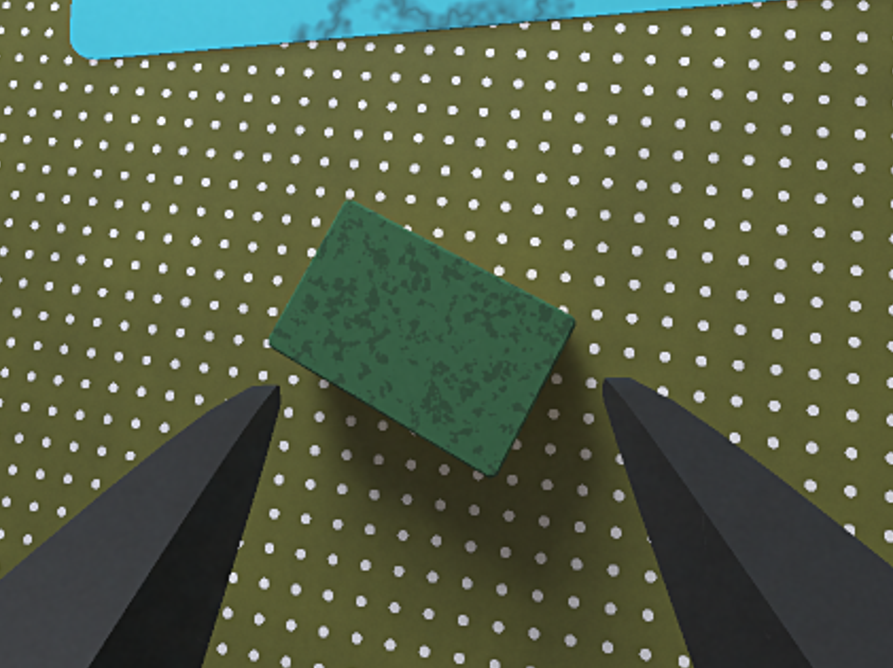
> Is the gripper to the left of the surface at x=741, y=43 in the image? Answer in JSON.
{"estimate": true}
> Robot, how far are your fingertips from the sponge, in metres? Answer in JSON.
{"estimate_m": 0.067}
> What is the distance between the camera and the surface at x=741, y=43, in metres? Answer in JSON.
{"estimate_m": 0.225}
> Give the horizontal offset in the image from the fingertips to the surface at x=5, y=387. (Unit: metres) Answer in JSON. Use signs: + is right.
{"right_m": -0.182}
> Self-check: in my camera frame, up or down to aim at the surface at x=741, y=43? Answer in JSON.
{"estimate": "up"}
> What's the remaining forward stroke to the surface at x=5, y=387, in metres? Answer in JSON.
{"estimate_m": 0.109}
